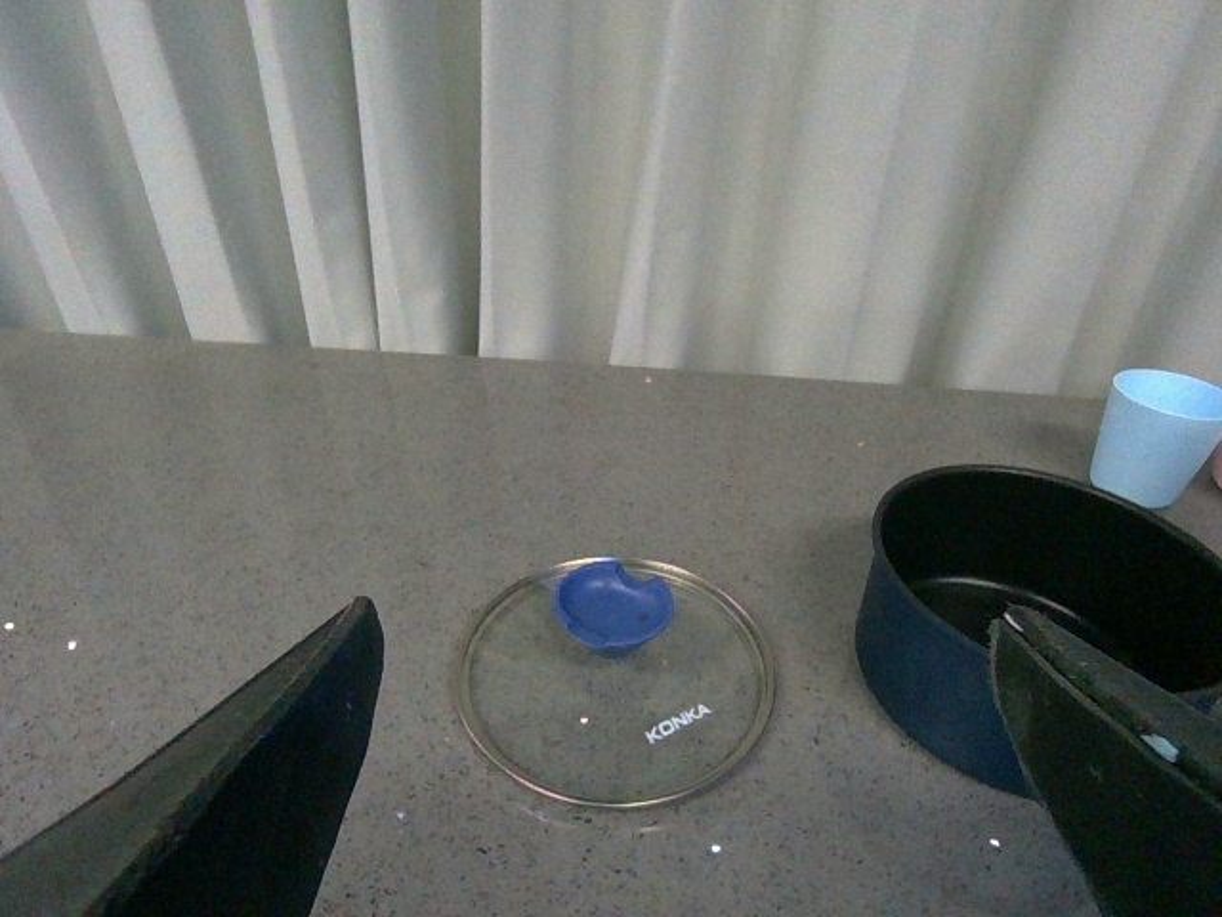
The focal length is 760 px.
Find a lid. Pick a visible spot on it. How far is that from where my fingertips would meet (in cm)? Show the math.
Where the fingertips would meet: at (675, 631), depth ≈ 10.2 cm
Lid: at (617, 682), depth ≈ 40.3 cm
Forward = object depth − fingertip depth = 40.3 − 10.2 = 30.1 cm
Right of the fingertips ≈ -0.4 cm
Down from the fingertips ≈ 9.1 cm
Straight-line distance = √(forward² + right² + down²) = √(30.1² + (-0.4)² + 9.1²) = 31.4 cm
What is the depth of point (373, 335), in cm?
75.4
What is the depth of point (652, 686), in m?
0.401
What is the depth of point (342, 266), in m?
0.700
